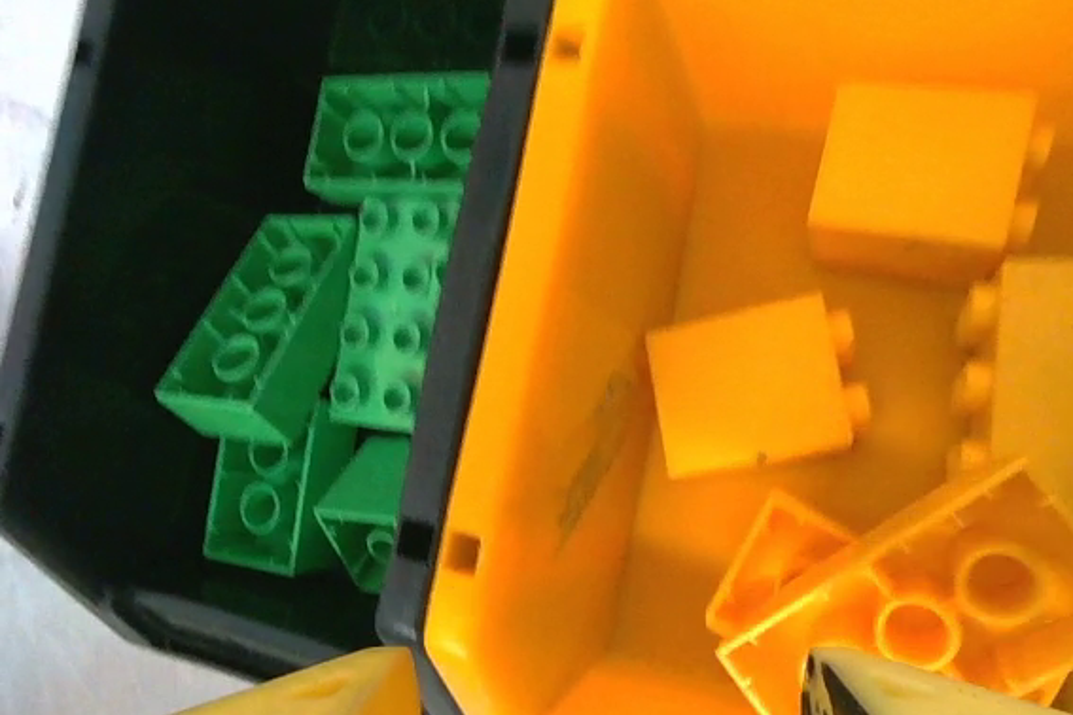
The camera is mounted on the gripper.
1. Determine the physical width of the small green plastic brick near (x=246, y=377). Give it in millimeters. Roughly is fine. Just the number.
37
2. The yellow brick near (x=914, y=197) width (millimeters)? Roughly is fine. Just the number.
38
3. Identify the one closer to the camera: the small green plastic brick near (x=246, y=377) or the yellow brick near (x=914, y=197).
yellow brick
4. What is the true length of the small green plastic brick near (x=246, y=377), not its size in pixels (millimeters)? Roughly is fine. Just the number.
70
